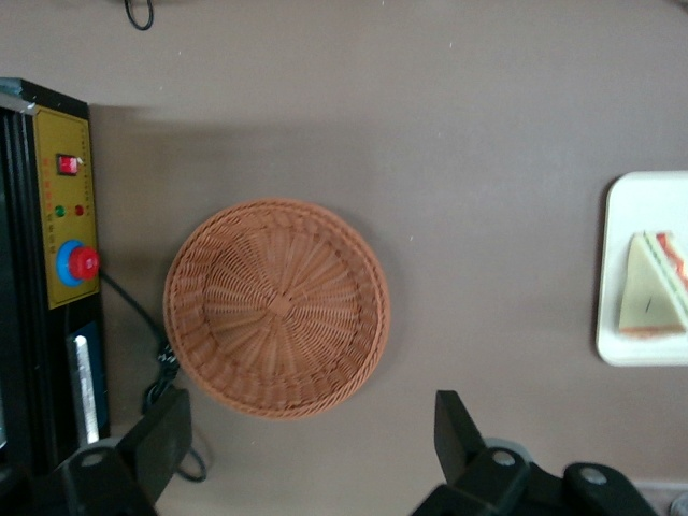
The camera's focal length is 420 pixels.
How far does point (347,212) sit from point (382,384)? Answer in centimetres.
Approx. 25.3 centimetres.

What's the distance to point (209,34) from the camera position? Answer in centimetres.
Approx. 54.2 centimetres.

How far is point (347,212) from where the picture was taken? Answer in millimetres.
Approx. 571 millimetres.

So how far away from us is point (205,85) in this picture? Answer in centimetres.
Approx. 55.1 centimetres.

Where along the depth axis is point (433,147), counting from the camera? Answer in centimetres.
Approx. 55.7 centimetres.

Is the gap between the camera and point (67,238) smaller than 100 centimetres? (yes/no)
Yes.

